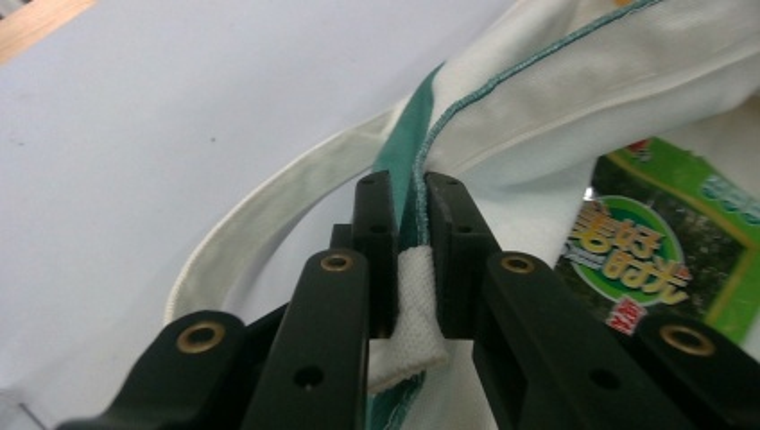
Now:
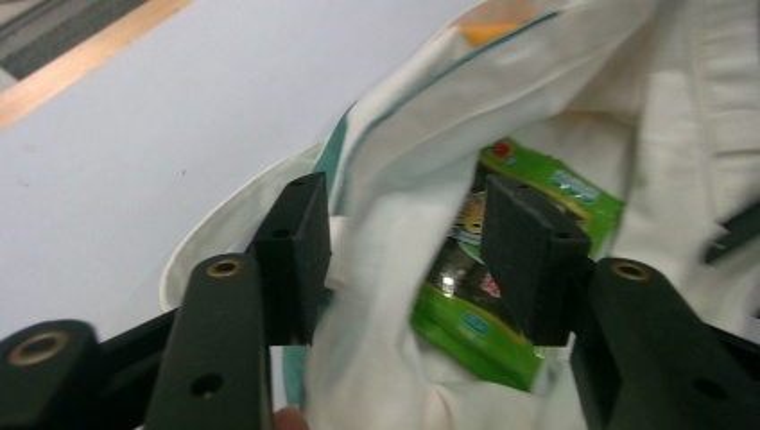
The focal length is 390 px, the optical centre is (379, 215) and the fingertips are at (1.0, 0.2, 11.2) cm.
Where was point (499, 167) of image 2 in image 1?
[628, 164]
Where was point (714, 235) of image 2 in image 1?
out of view
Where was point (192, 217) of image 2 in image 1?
[221, 202]
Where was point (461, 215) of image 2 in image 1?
[577, 227]
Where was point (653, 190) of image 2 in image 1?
out of view
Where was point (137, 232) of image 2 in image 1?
[152, 215]
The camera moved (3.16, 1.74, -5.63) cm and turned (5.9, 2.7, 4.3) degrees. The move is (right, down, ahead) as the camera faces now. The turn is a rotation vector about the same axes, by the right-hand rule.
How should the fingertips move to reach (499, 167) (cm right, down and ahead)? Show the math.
Same point in image 1: (628, 164)
Lens distortion: small
With the camera's turn undone = (628, 164) rotated by (-5.9, -2.7, -4.3) degrees = (598, 188)
Parallax in x = 598 − 499 = 99 px
Pixels from centre = 598 − 379 = 219 px
Depth = (focal length × move right − pixels from centre × move ahead) ÷ parallax = (390 × 3.16 − 219 × (-5.63)) ÷ 99 = (1232.4 − (-1232.97)) ÷ 99 = 2465.37 ÷ 99 = 24.9 cm
Right of the camera = (x − centre x) × depth ÷ focal length = (499 − 379) × 24.9 ÷ 390 = 7.7 cm
Down from the camera = (y − centre y) × depth ÷ focal length = (167 − 215) × 24.9 ÷ 390 = -3.1 cm
From the fingertips = (right, down, depth) − fingertips = (7.7, -3.1, 24.9) − (1.0, 0.2, 11.2) = (6.7, -3.3, 13.7) cm
Would closing now pinch that exact spot? no
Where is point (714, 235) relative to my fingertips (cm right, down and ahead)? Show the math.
Same point in image 1: out of view, so can't triangulate
Estimated depth ≈ 20.3 cm
Right of the camera ≈ 17.6 cm
Down from the camera ≈ 1.1 cm
From the fingertips = (right, down, depth) − fingertips = (17.6, 1.1, 20.3) − (1.0, 0.2, 11.2) = (16.6, 0.9, 9.1) cm
Would closing now pinch that exact spot? no
